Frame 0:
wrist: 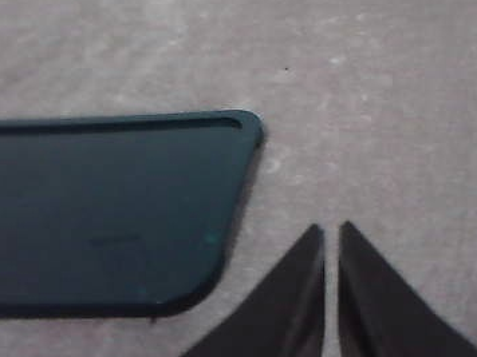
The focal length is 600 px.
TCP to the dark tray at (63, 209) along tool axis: 8 in.
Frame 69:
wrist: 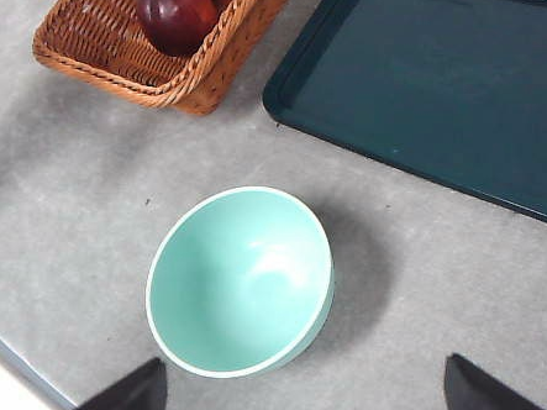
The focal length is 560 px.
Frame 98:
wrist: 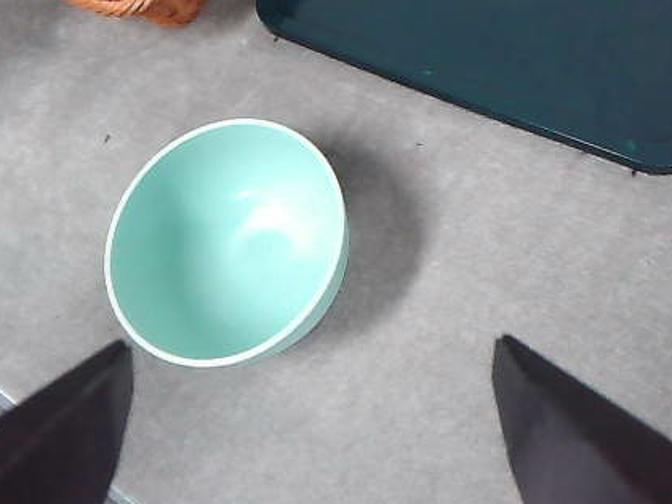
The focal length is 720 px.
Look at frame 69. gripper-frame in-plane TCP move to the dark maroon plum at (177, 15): Left: 4 in; up: 3 in.
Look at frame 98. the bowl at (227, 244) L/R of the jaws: Left.
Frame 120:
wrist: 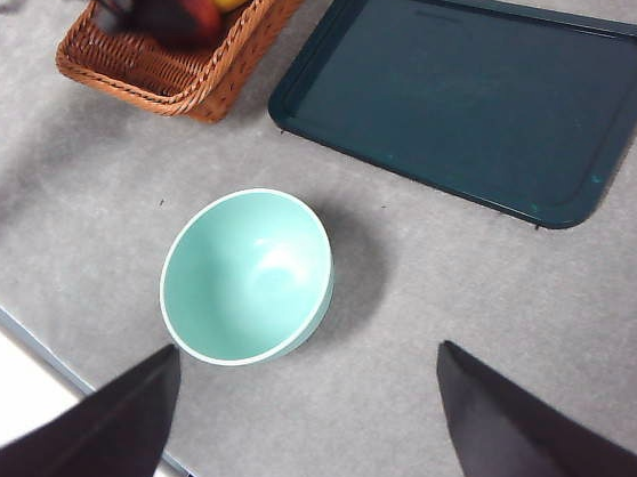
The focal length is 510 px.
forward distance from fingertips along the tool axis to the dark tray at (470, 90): 12 in.
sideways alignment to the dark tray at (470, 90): Right: 5 in.
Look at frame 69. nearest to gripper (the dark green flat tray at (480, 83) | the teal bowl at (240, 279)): The teal bowl.
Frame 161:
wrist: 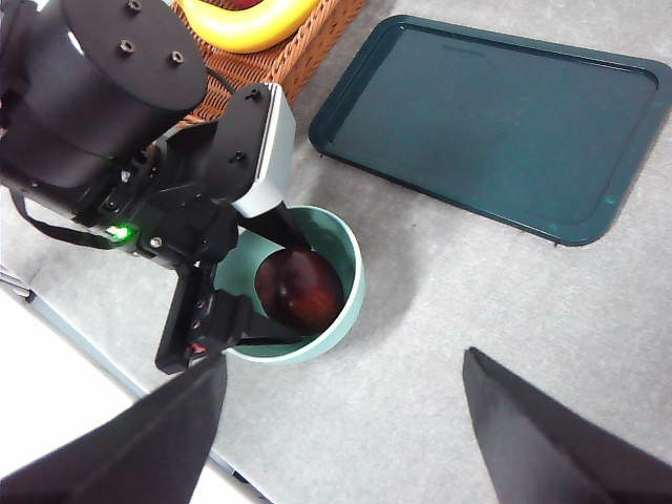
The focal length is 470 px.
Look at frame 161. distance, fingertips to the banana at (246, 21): 17 in.
